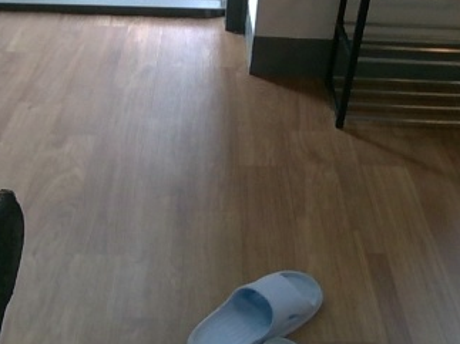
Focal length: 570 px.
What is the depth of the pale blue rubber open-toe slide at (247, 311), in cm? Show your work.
True span ≈ 7.8 cm
Edges: (235, 290), (264, 338)
Span in pixels = √((264 − 235)² + (338 − 290)²) = 56 px
Distance from the camera = focal length × true span / span in pixels = 570 × 7.8 / 56 = 79.4 cm
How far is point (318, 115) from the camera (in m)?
1.258
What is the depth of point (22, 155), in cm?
112.9
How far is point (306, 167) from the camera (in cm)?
110.7
